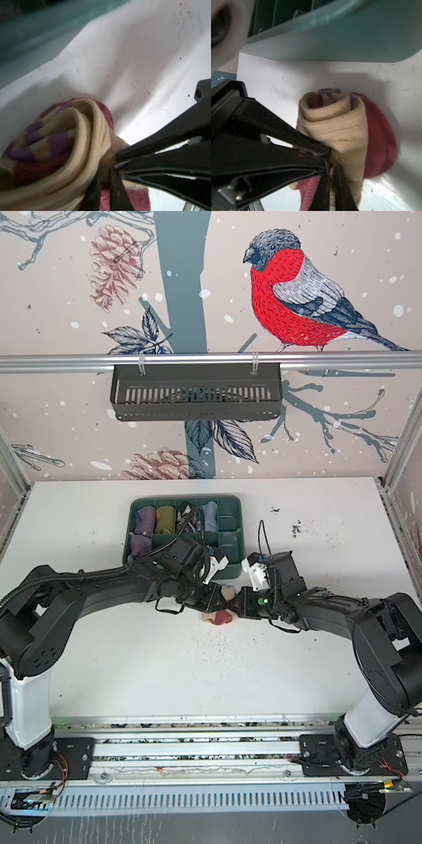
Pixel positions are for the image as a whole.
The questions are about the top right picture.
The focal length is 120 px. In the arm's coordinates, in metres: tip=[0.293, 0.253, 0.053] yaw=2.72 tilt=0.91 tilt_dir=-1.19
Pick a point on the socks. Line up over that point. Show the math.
Socks: at (338, 127)
Where the gripper would land: (331, 171)
Gap right in the picture ≈ 0.013 m
Gap up in the picture ≈ 0.033 m
Picture right, in the arm's axes = (cos(yaw), sin(yaw)) = (cos(2.72), sin(2.72)) = (-0.912, 0.409)
Picture up, in the arm's axes = (-sin(yaw), cos(yaw)) = (-0.409, -0.912)
Move = gap right × picture right + gap up × picture up = 0.013 × (-0.912, 0.409) + 0.033 × (-0.409, -0.912) = (-0.025, -0.025) m
Target = tip + move = (0.293, 0.253) + (-0.025, -0.025) = (0.268, 0.228) m
Length of the move = √((-0.025)² + (-0.025)²) = 0.035 m
Already lined up (within 0.02 m)? 0.035 ≥ 0.02, so no
